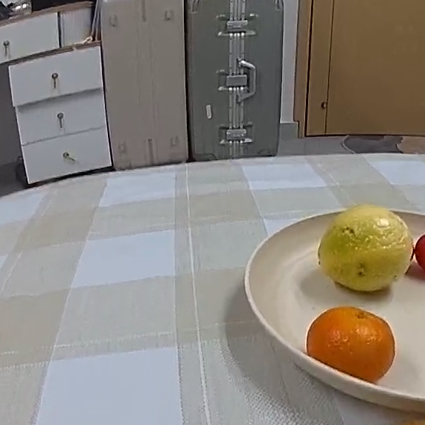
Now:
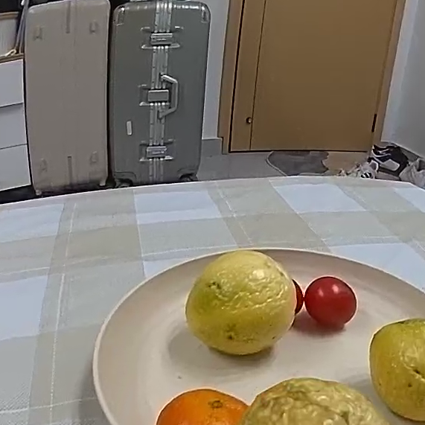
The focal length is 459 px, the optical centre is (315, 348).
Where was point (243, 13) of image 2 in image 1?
[313, 1]
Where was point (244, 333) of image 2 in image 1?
[372, 269]
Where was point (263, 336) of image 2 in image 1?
[387, 274]
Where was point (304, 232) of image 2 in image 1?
[403, 200]
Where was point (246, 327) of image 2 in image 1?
[374, 265]
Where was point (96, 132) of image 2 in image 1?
[175, 115]
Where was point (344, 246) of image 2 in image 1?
out of view
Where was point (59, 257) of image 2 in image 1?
[182, 216]
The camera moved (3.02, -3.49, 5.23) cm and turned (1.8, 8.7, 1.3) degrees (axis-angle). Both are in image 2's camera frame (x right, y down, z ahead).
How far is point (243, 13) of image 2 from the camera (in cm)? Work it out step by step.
In image 1: (313, 1)
Lens distortion: too large to triangulate
Estimated depth ≈ 229.4 cm
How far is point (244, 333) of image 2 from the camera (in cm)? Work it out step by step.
In image 1: (372, 269)
Lens distortion: small
Without the rotation = (372, 269) rotated by (-1.8, -8.7, -1.3) degrees = (300, 284)
Parallax in x = 300 − 244 = 56 px
Pixels from centre = 300 − 315 = -15 px
Depth = (focal length × move right − pixels from centre × move ahead) / parallax = (459 × 3.02 − (-15) × 5.23) / 56 = (1386.18 − (-78.45)) / 56 = 1464.63 / 56 = 26.2 cm
